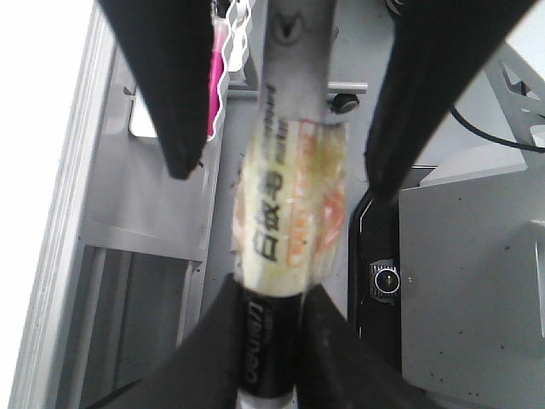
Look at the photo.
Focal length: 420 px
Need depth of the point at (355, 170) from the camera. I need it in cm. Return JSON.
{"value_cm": 108.6}

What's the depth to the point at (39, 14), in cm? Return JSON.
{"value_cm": 25.2}

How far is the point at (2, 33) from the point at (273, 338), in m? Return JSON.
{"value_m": 0.238}

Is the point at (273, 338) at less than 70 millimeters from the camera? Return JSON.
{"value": false}

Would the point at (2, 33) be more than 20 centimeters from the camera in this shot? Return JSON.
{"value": true}

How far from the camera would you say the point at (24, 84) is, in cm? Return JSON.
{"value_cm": 24.3}

